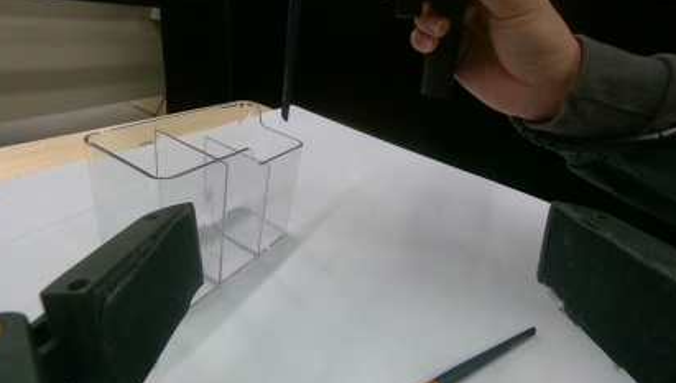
Camera distance of the spot at (620, 73)?
Answer:
About 22.9 centimetres
Which object has the greater depth, the spot at (379, 97) or the spot at (384, 222)?
Answer:
The spot at (379, 97)
What's the distance to the spot at (267, 155) from the camera position?
Answer:
About 28.5 centimetres
How far away from the viewer does the spot at (76, 257) sit?
Answer:
About 23.8 centimetres
Need to know if the spot at (509, 306) is further from the camera than the spot at (33, 30). (Y/N)
Answer:
N
Could you tell me how far apart the spot at (33, 30) and the spot at (267, 155) really are?
Answer:
About 139.0 centimetres
